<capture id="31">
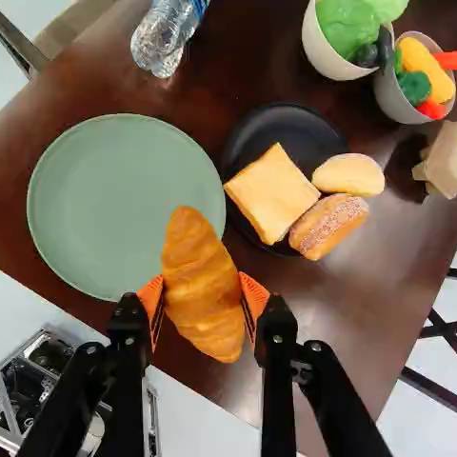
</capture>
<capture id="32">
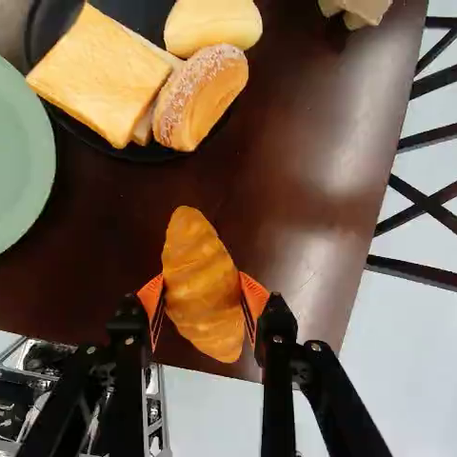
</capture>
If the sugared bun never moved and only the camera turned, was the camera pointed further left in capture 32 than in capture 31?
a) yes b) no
b
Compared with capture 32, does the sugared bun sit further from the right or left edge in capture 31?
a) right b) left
b
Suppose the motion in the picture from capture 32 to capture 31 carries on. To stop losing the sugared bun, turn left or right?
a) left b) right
b
